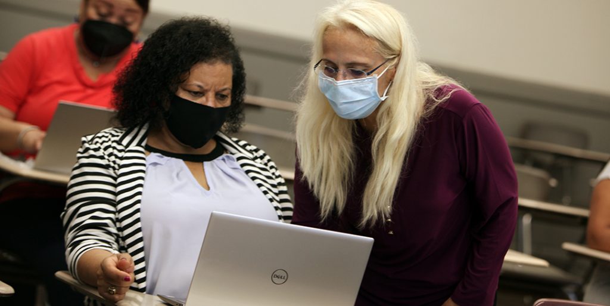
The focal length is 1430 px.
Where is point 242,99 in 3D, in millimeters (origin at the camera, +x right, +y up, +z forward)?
(-194, 165, 4453)

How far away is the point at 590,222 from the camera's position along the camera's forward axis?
5.11m

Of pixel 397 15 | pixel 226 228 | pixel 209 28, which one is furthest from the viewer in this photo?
pixel 209 28

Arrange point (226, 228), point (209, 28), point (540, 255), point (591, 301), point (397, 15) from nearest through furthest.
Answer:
point (226, 228), point (397, 15), point (209, 28), point (591, 301), point (540, 255)

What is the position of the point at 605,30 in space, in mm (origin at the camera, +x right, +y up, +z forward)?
(2109, 861, 10047)

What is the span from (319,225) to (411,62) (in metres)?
0.57

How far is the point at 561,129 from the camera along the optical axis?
10.4 m

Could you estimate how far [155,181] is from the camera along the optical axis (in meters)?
3.78

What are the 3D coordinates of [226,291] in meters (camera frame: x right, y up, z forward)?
(-0.17, -0.29, 3.00)

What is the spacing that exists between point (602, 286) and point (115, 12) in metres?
2.14

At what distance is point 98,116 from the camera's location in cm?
462

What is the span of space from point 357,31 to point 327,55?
0.12 metres

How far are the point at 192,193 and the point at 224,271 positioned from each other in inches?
34.3

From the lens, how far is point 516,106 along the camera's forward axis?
10336mm

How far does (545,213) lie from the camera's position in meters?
6.32

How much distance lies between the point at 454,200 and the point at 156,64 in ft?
3.27

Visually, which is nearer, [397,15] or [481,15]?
[397,15]

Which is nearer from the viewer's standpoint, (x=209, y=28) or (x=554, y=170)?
(x=209, y=28)

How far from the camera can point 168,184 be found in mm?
3807

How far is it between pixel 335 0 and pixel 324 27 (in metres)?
0.45

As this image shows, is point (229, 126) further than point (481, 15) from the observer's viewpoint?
No

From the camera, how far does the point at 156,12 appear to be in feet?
30.2

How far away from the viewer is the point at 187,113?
3.93m
